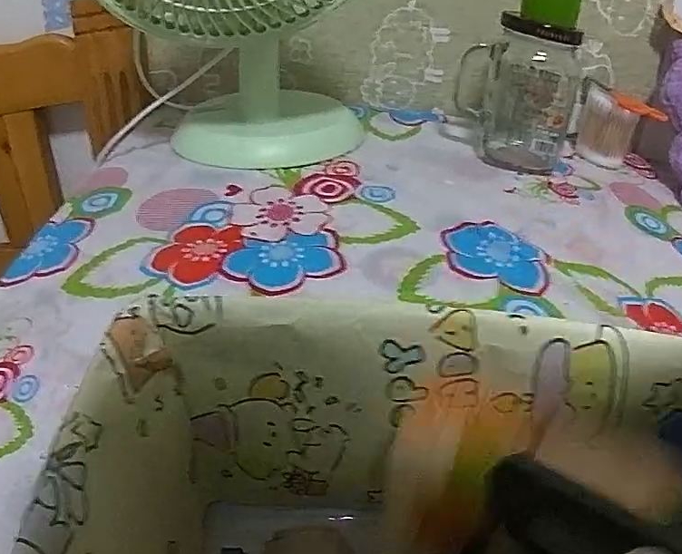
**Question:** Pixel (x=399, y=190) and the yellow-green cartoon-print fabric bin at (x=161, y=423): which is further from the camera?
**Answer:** pixel (x=399, y=190)

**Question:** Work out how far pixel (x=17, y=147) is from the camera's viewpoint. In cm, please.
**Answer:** 58.5 cm

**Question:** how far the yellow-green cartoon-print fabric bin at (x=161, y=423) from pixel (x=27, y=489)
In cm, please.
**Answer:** 10.7 cm

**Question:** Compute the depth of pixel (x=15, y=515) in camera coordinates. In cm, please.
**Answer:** 18.3 cm

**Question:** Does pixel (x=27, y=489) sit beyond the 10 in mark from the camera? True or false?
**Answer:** false

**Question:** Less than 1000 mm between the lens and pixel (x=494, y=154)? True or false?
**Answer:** true

